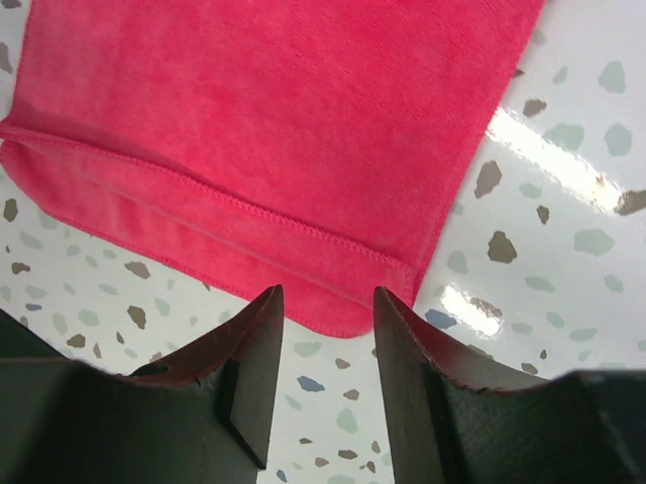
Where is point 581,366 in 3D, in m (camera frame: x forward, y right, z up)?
(0.232, 0.148, -0.070)

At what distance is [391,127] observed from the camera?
8.49 inches

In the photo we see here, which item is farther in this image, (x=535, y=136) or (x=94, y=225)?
(x=94, y=225)

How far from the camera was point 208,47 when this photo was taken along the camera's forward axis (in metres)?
0.228

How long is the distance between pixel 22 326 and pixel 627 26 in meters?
0.460

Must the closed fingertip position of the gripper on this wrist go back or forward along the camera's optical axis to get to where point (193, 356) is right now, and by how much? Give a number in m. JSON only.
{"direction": "back", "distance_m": 0.069}

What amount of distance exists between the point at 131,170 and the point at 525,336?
262 mm

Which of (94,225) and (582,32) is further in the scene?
(94,225)

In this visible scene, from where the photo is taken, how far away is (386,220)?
0.755ft

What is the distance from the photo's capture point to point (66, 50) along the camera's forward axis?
0.824 ft

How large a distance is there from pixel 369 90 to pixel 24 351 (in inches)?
13.96

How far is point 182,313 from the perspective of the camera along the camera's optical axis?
28.9cm

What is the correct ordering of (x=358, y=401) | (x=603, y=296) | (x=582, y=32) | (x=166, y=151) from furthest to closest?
1. (x=358, y=401)
2. (x=166, y=151)
3. (x=603, y=296)
4. (x=582, y=32)

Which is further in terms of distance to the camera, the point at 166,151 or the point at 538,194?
the point at 166,151

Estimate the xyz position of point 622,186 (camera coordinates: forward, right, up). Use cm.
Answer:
(20.3, 15.1, 3.2)

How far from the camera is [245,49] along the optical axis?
22.3 centimetres

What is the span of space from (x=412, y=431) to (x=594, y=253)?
19.0 cm

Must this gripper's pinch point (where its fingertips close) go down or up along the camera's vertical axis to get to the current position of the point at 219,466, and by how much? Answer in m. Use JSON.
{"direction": "down", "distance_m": 0.021}

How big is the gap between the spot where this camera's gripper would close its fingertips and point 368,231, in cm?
9.2

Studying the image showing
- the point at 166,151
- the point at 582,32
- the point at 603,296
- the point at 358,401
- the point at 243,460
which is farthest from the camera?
the point at 358,401

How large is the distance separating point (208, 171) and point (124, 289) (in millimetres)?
122

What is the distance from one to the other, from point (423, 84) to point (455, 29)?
3.0cm

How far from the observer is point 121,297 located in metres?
0.299

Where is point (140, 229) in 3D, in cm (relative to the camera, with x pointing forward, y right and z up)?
(27.3, -13.2, 1.3)

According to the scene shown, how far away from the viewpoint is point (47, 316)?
322mm

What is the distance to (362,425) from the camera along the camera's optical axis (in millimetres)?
278

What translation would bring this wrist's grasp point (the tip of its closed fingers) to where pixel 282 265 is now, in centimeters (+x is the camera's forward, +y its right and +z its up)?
(9.7, -2.9, 0.7)
